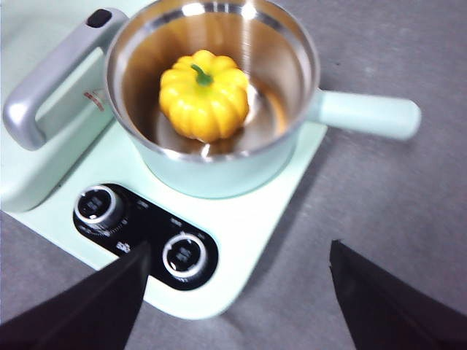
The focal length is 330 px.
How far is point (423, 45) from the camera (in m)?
0.440
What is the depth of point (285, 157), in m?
0.283
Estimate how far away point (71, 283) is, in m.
0.315
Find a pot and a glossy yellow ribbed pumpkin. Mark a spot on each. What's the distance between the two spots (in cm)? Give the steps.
Pot: pixel (255, 32), depth: about 27.9 cm
Glossy yellow ribbed pumpkin: pixel (203, 100), depth: about 27.5 cm
Gap in the image plane: about 7.3 cm
Depth gap = 27.9 - 27.5 = 0.4 cm
Total distance = sqrt(gap in the image plane^2 + depth gap^2) = sqrt(7.3^2 + 0.4^2) = 7.3 cm
